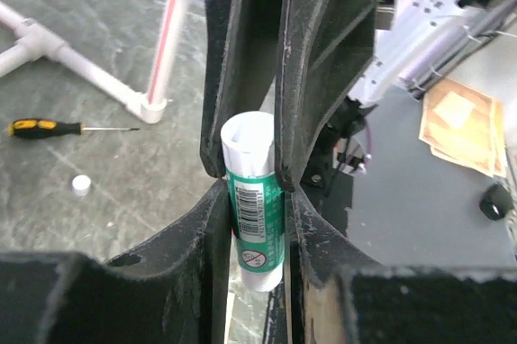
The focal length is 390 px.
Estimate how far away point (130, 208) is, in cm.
50.7
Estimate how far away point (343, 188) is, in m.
0.674
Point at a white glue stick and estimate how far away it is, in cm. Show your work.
Pixel: (257, 200)
Edge pixels: (232, 204), (283, 198)
Size in the image = √((283 - 232)² + (204 - 198)²) = 51 px
Actual size ≈ 1.7 cm
Distance from the camera = focal length × actual size / size in the image = 390 × 1.7 / 51 = 13.0 cm
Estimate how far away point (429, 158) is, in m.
0.821
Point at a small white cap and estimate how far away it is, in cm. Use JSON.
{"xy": [82, 182], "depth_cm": 48.1}
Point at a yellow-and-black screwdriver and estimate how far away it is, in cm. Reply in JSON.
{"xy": [26, 128], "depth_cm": 48.4}
